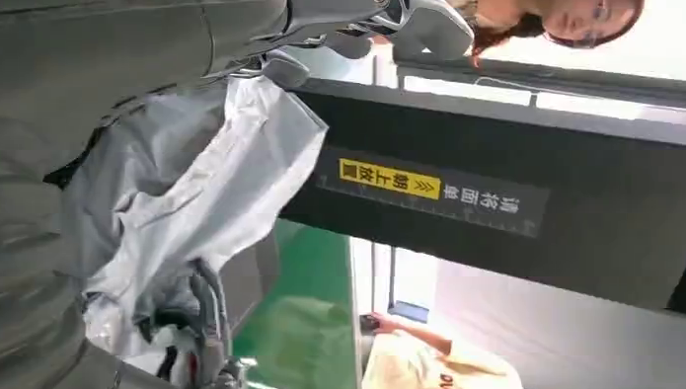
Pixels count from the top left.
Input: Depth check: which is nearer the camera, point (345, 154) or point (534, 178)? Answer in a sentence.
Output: The closer one is point (534, 178).
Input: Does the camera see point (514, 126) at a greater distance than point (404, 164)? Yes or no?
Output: No.
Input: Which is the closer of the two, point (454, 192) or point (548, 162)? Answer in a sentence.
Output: Point (548, 162) is in front.
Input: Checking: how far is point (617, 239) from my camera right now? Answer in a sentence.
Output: It's roughly 28.7 cm from the lens.
